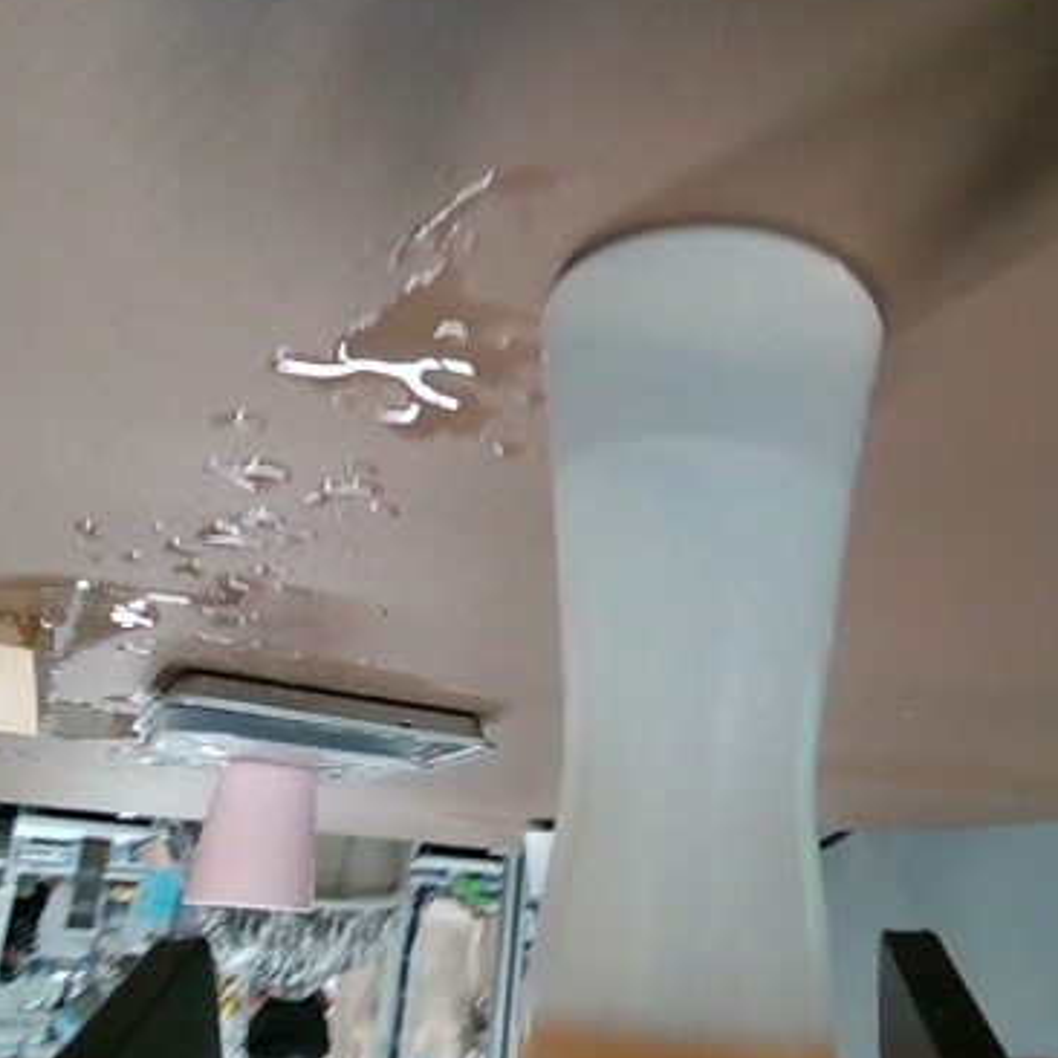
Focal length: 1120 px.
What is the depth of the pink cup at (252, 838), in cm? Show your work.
Real size: about 8.4 cm
Opposite edges: (249, 905), (257, 761)
Size in the image = sqrt((257 - 249)^2 + (905 - 761)^2) = 144 px
Distance = focal length * real size / size in the image = 1120 * 8.4 / 144 = 65.3 cm
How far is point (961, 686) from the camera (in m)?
0.55
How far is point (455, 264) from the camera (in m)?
0.23
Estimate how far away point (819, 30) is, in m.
0.16
